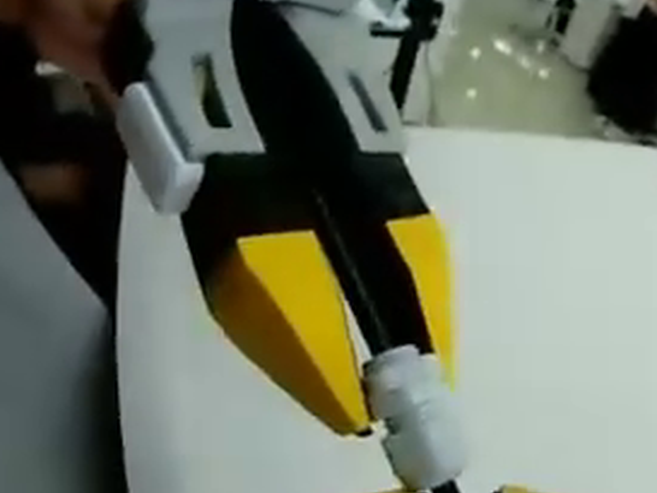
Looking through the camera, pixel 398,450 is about eleven centimetres away.
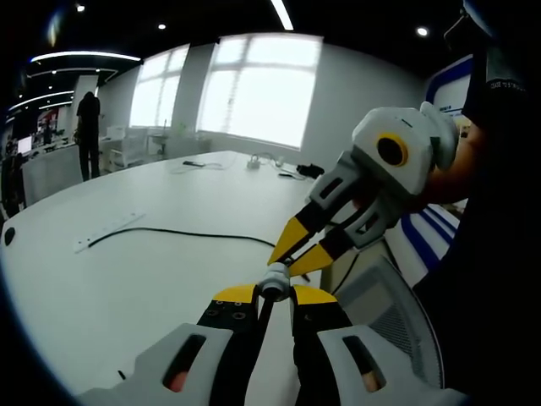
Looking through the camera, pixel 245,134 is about two hundred fifty-two centimetres away.
